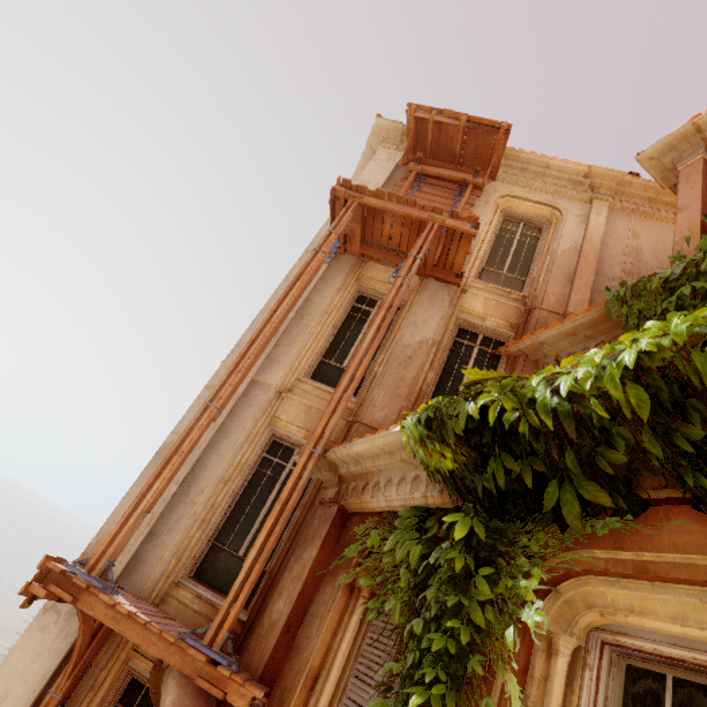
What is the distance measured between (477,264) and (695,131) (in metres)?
4.10

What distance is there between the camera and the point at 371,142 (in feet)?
41.0

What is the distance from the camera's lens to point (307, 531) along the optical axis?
5.45m

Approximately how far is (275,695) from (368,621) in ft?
4.03

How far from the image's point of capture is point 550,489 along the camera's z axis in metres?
2.75

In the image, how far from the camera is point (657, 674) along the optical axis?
2324 mm

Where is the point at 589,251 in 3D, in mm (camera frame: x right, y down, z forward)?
(5055, -2175, 9836)

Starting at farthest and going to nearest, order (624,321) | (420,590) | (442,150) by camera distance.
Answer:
1. (442,150)
2. (624,321)
3. (420,590)

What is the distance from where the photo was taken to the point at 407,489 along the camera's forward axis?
4.28 metres

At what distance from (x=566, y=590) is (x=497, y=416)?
3.70 ft

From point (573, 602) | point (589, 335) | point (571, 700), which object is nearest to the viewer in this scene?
point (571, 700)

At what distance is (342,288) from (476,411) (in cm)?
644

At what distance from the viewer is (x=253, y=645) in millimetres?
4640

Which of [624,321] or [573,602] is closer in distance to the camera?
[573,602]

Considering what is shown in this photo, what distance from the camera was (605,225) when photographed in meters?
10.5

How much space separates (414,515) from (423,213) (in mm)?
5793

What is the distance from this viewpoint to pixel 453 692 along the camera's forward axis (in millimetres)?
2572

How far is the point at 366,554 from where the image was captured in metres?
4.43

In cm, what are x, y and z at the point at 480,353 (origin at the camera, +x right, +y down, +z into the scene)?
(250, 3, 880)

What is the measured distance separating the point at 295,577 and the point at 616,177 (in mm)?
11221

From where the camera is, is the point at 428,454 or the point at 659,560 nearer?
the point at 659,560

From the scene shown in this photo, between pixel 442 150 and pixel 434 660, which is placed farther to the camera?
pixel 442 150

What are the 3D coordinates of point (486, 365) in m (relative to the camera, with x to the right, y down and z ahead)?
(2.58, 0.26, 8.63)
